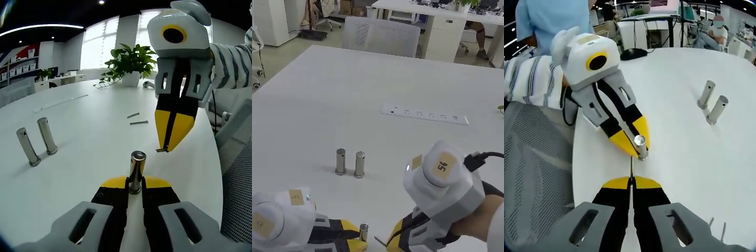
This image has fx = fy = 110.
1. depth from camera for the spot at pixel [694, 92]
The depth is 0.233 meters.
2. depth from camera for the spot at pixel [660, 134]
The depth is 0.192 meters.
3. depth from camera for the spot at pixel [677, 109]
The depth is 0.213 meters.
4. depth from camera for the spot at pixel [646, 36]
The depth is 1.384 meters.
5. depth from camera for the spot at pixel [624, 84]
The depth is 0.159 meters.
